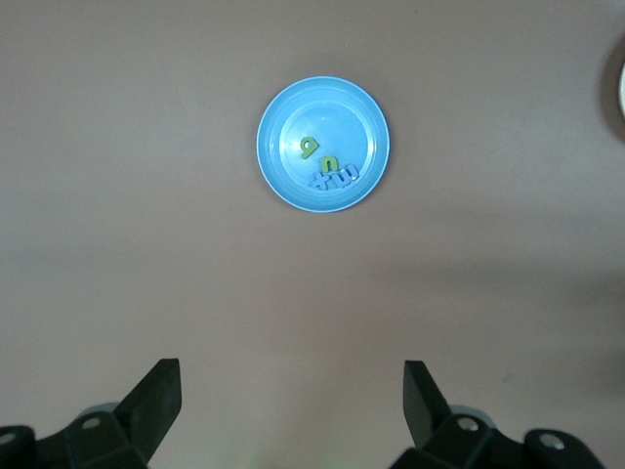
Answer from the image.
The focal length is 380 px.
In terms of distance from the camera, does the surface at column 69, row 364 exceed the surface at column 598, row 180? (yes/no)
yes
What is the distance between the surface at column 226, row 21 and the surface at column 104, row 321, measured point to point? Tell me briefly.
542 mm or so.
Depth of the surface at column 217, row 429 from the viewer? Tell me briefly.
Maybe 694 mm.
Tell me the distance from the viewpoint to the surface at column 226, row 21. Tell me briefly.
Depth: 566 mm.
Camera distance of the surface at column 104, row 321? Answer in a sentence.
It's 668 mm away.
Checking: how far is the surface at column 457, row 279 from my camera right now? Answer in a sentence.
The surface at column 457, row 279 sits about 614 mm away.
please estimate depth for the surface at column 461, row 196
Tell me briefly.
Close to 590 mm.
